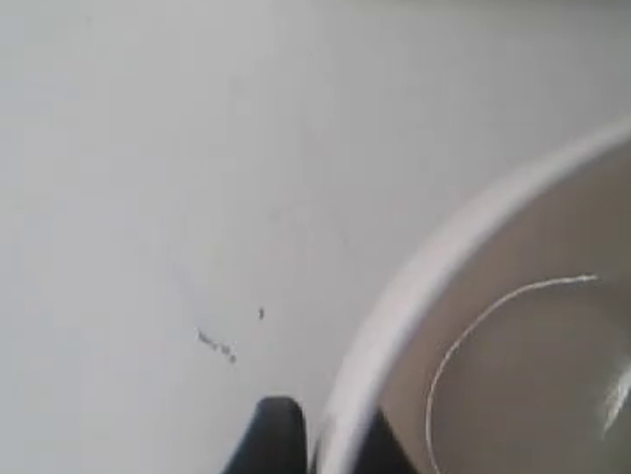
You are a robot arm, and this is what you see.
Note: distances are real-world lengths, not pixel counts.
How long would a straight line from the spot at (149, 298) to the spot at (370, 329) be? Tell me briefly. 3 in or so.
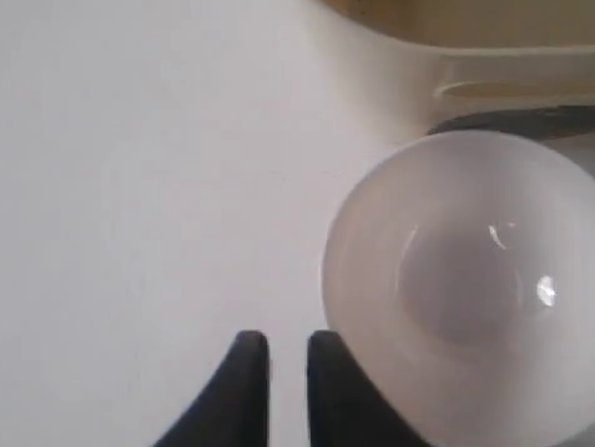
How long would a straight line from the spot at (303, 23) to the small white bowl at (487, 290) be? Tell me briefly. 6 in or so.
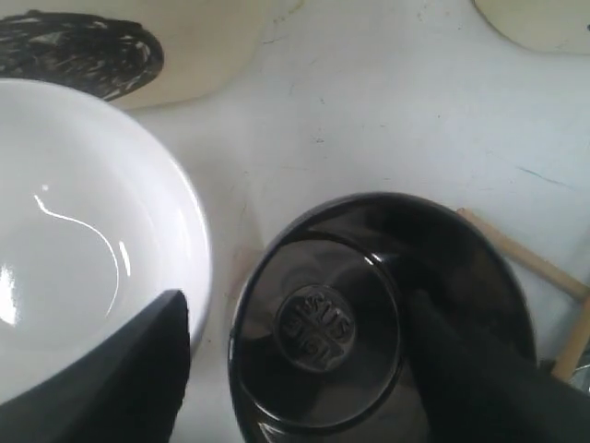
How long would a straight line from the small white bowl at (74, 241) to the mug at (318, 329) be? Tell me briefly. 4 in or so.
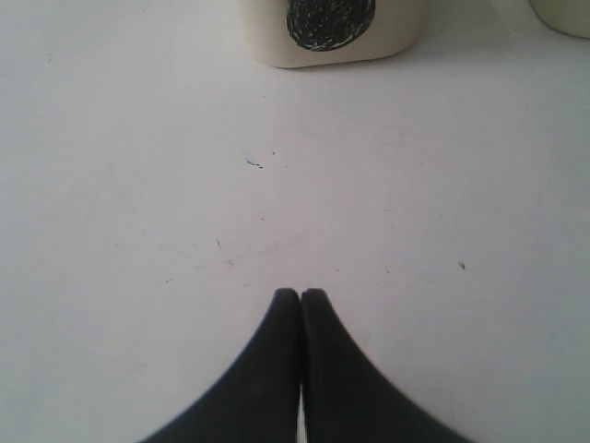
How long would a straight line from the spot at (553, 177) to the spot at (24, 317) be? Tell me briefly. 12 in or so.
